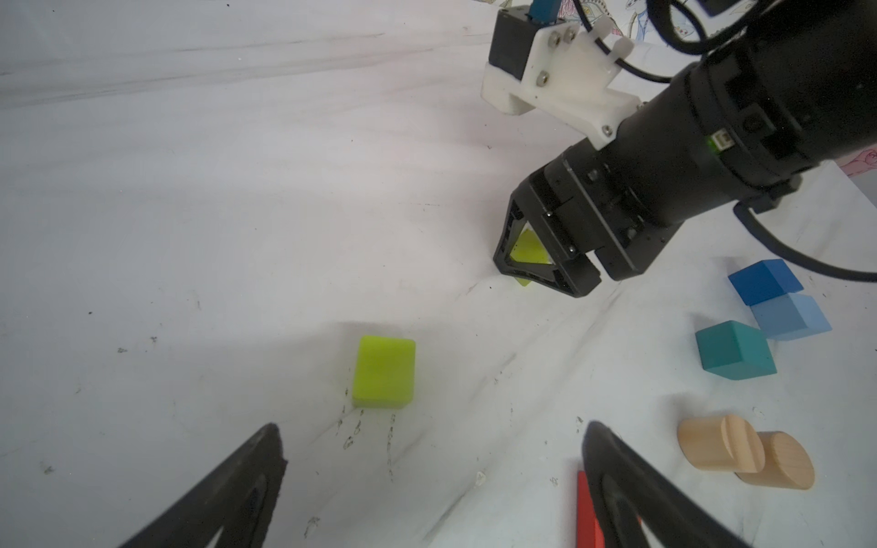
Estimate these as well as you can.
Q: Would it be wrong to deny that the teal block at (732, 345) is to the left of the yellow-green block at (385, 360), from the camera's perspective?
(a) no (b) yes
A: a
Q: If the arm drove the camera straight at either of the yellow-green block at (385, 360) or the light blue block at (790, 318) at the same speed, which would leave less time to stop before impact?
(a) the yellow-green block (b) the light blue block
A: a
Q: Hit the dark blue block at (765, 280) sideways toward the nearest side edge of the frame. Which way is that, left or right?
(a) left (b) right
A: b
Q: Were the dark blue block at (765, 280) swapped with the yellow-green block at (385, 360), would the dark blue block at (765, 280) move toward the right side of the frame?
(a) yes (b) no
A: b
